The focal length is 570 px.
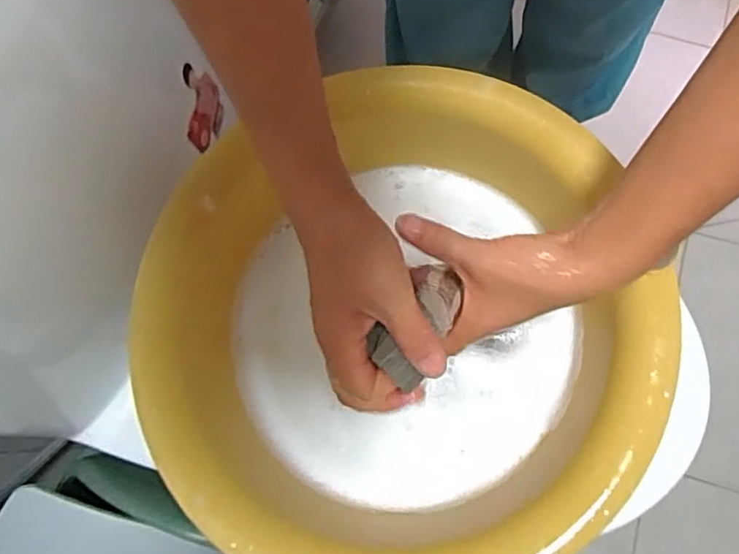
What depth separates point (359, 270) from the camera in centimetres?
30.8

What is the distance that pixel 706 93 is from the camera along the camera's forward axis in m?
0.26

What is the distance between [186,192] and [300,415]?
0.639 ft

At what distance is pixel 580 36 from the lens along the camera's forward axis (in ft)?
1.87

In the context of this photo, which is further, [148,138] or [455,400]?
[148,138]

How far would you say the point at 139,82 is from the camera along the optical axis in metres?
0.55

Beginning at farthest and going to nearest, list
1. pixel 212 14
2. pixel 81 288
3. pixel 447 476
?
pixel 81 288 > pixel 447 476 > pixel 212 14

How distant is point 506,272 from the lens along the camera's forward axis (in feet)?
1.02

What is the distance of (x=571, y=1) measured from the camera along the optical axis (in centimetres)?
54.2

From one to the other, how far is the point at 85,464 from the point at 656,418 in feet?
1.82

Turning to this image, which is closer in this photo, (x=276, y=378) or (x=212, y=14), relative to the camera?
(x=212, y=14)

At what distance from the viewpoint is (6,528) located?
1.827ft

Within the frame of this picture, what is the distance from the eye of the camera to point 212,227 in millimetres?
438

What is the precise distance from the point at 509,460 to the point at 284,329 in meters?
0.21

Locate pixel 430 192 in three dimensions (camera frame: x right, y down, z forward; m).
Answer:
(0.058, -0.079, 0.509)

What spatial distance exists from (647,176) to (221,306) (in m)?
0.33

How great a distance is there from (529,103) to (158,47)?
0.36 m

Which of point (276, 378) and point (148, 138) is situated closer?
point (276, 378)

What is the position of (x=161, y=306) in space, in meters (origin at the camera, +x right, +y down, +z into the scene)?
(-0.137, 0.016, 0.414)

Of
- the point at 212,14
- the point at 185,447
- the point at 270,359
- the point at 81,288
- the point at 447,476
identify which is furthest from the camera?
the point at 81,288

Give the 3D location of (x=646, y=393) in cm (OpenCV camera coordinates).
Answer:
(19.0, 7.8, 37.5)

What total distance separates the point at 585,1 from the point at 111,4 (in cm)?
44.2

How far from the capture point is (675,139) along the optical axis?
0.881ft
